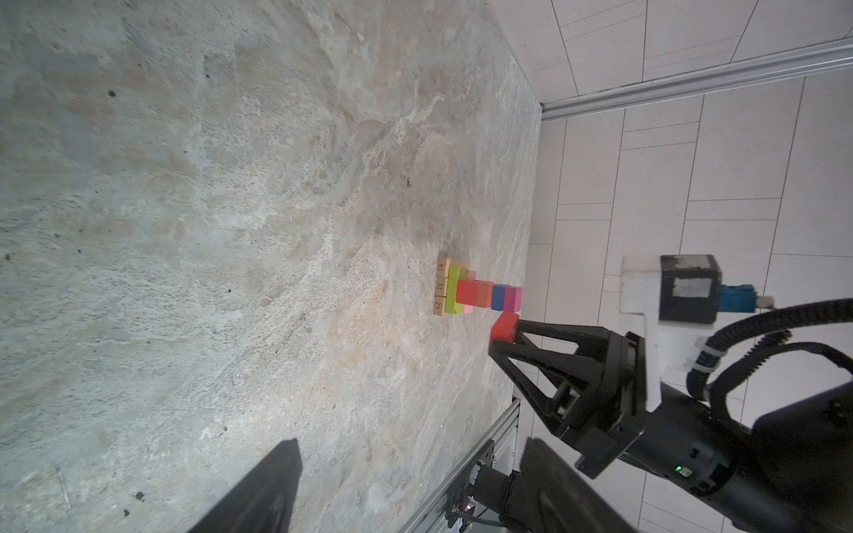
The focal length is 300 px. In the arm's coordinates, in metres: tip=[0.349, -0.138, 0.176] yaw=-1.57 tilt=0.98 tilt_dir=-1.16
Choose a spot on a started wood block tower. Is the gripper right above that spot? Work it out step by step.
Started wood block tower: pixel (463, 293)
Spot straight below the gripper: (196, 349)
Gap right in the picture ≈ 0.293 m
Gap up in the picture ≈ -0.002 m
Picture right, in the arm's axes = (cos(yaw), sin(yaw)) = (cos(-1.57), sin(-1.57)) = (0.001, -1.000)
Picture up, in the arm's axes = (-sin(yaw), cos(yaw)) = (1.000, 0.001)
Move = gap right × picture right + gap up × picture up = 0.293 × (0.001, -1.000) + (-0.002) × (1.000, 0.001) = (-0.002, -0.293) m
Goal = tip + move = (0.349, -0.138) + (-0.002, -0.293) = (0.347, -0.431) m
Distance to move = √((-0.002)² + (-0.293)²) = 0.293 m
Lined up (within 0.02 m)? 0.293 ≥ 0.02, so no
